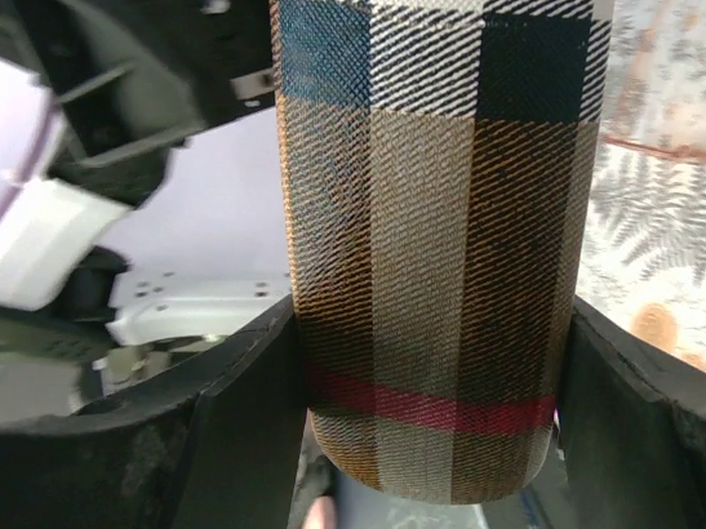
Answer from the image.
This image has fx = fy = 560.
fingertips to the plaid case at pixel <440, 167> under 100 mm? Yes.
